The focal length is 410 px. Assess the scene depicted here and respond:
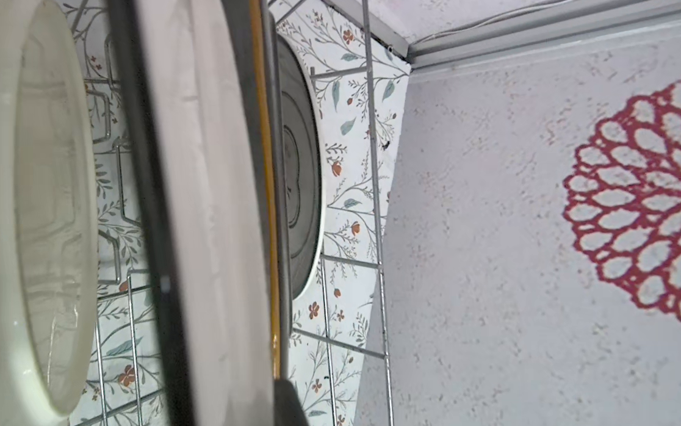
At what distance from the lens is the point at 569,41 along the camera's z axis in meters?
0.512

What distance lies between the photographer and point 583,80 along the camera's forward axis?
0.509 metres

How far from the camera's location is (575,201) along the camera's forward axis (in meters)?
0.495

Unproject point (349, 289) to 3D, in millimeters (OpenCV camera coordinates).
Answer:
(5, 83, 515)

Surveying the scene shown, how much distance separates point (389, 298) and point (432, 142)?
0.687 ft

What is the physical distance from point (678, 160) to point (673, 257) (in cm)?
8.3

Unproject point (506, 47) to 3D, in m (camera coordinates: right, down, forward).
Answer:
(0.195, -0.193, 0.548)

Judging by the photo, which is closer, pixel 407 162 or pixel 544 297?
pixel 544 297

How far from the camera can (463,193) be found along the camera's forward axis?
22.43 inches

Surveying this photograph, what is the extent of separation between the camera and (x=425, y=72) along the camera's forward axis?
2.046 ft

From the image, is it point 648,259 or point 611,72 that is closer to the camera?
point 648,259

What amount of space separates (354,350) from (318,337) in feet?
0.200

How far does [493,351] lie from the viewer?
20.35 inches

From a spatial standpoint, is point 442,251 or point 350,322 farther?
point 442,251

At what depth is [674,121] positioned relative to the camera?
0.457 meters

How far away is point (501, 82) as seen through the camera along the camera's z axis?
0.565 m
